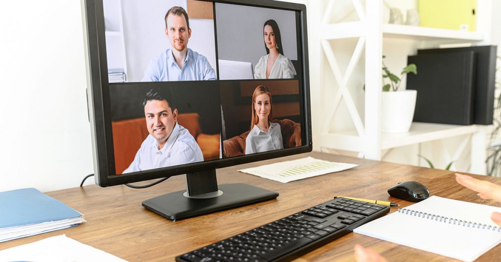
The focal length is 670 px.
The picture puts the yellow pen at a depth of 1.4 m.
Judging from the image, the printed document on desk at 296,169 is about 0.3 m long.
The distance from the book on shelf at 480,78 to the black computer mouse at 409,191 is 1.0 m.
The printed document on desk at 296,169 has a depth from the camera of 1.7 m.
